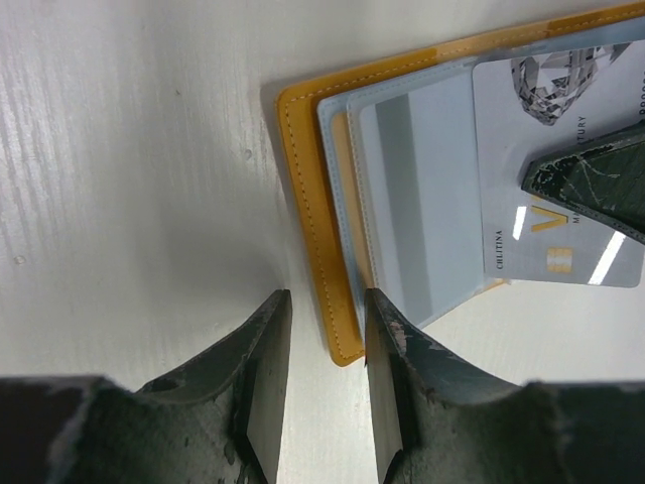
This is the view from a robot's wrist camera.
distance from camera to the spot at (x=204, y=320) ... 14.1 centimeters
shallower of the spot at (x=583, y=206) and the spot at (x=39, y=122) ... The spot at (x=39, y=122)
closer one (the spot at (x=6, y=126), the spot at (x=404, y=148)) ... The spot at (x=6, y=126)
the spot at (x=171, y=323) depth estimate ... 13.7 centimeters
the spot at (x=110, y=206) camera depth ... 11.8 centimeters
